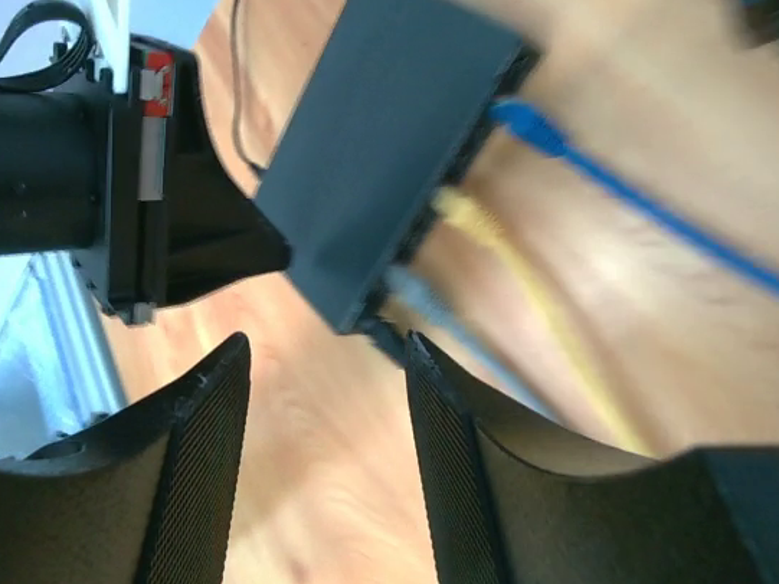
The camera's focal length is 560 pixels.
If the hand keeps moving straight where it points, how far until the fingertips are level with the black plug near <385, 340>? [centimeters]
The black plug near <385, 340>: 6.5 cm.

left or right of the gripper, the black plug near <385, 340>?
That's right.

